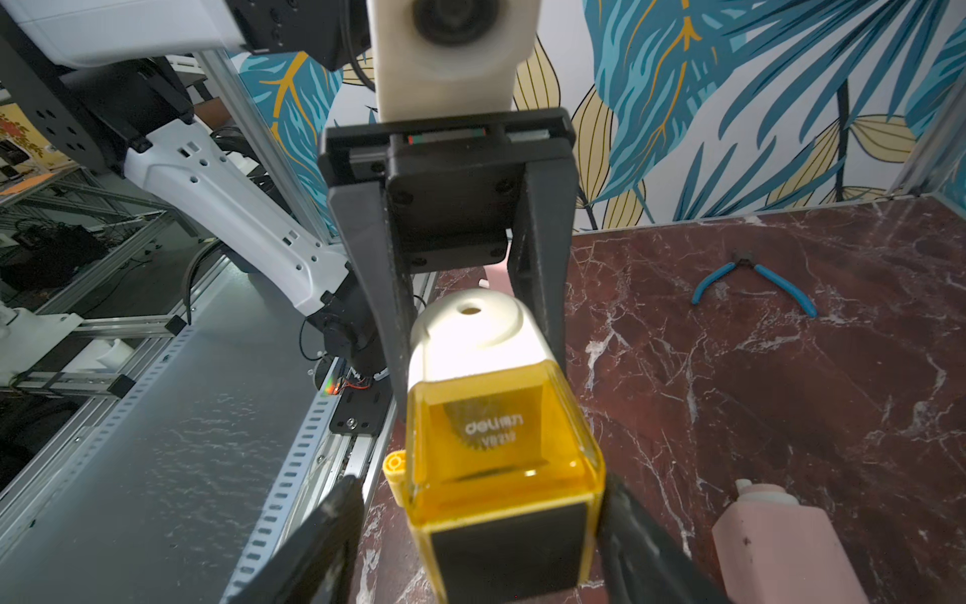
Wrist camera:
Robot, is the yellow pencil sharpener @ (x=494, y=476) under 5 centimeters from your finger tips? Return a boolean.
True

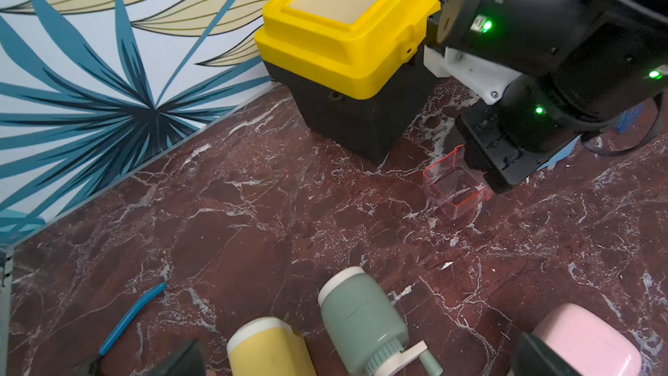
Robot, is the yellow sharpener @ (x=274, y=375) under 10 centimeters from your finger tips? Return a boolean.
False

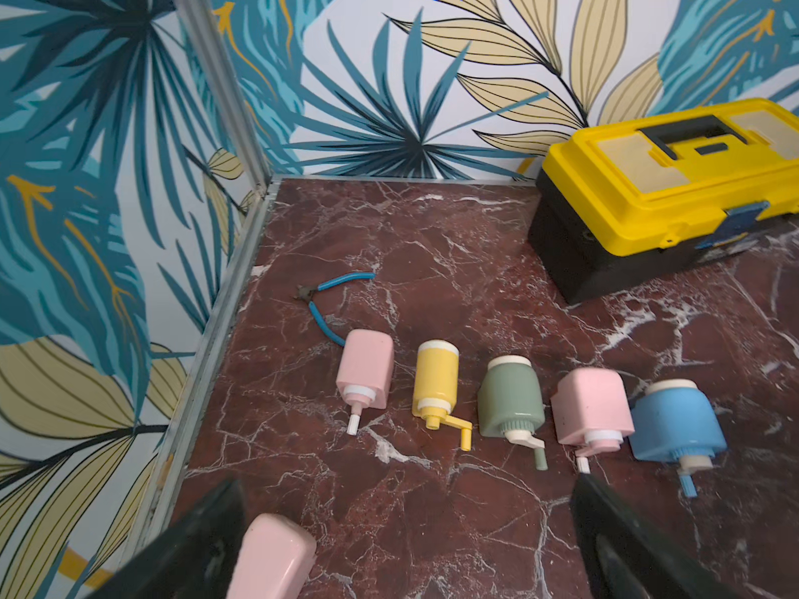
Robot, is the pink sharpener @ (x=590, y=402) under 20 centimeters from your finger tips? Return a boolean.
False

